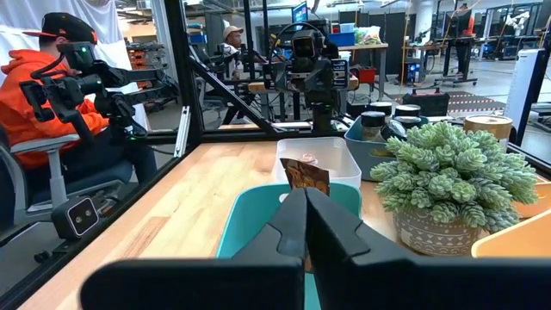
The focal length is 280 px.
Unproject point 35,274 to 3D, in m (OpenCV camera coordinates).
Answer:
(-0.292, 0.147, 0.340)

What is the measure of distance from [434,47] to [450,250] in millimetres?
4820

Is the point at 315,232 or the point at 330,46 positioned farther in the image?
the point at 330,46

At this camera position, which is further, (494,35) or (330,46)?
(494,35)

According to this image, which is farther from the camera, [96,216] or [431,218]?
[96,216]

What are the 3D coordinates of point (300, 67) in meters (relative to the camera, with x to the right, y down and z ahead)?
(0.057, -0.183, 0.584)

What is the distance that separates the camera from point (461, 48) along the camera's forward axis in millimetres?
4262

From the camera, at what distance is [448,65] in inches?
169.62

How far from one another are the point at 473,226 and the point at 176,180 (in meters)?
0.50

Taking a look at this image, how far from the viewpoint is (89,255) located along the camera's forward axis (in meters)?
0.37

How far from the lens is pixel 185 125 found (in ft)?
2.46

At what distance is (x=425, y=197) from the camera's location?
0.28 meters

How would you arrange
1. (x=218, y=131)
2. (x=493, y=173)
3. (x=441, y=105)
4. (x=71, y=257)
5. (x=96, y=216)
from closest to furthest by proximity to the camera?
(x=493, y=173)
(x=71, y=257)
(x=96, y=216)
(x=218, y=131)
(x=441, y=105)

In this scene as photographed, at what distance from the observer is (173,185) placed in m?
0.55

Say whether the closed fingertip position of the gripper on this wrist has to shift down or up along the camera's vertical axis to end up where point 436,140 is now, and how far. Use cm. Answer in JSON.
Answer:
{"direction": "up", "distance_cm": 3.4}

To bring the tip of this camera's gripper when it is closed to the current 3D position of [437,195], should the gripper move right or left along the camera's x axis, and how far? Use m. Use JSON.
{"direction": "right", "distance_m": 0.150}

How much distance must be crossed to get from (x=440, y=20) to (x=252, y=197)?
509.9 centimetres

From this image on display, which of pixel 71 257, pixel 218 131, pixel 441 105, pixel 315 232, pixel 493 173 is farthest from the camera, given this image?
pixel 441 105

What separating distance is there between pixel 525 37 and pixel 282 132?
532.3 centimetres

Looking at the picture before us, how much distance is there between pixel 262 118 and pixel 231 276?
0.75 m

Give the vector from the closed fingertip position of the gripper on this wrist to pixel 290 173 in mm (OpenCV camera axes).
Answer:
(9, 3, 205)

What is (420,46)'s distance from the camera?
4171 mm

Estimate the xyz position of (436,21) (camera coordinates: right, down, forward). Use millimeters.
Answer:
(2457, -2002, 4138)

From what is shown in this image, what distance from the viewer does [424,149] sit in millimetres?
321

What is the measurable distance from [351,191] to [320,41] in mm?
362

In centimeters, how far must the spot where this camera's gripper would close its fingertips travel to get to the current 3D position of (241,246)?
22.6

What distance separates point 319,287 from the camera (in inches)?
3.23
